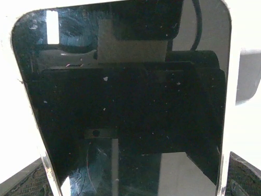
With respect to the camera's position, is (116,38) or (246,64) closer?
(116,38)

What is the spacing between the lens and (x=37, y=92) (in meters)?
0.081

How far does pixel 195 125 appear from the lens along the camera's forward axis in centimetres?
9.1

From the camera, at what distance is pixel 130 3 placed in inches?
2.73

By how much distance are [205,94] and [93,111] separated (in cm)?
4.8

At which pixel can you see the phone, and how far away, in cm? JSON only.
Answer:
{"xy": [126, 107], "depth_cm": 8.7}

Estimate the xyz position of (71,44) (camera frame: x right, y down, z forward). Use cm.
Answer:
(-2.1, -1.9, 7.4)

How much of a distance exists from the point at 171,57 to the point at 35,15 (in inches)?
1.98

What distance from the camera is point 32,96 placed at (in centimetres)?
8.1

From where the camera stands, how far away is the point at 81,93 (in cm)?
8.3

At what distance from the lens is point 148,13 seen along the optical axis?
71mm

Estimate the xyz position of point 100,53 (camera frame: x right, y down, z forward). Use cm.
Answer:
(-1.1, -1.7, 7.6)

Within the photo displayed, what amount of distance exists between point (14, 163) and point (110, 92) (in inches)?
7.15

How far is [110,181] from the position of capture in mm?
102

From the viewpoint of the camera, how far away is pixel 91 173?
9.8 centimetres

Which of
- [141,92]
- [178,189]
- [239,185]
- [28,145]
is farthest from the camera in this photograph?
[28,145]

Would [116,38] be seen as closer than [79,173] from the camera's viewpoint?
Yes

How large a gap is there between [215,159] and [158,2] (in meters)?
0.066
